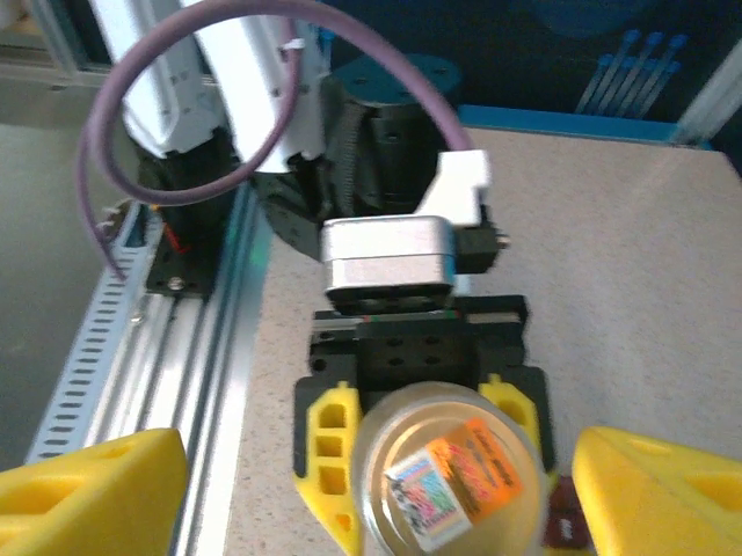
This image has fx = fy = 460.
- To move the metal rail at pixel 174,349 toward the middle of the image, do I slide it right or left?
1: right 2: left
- 1
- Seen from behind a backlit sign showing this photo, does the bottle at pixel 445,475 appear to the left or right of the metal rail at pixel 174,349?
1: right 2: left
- 2
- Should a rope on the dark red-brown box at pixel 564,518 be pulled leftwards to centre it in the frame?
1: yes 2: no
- 1
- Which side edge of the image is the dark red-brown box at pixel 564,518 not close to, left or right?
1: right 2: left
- 2
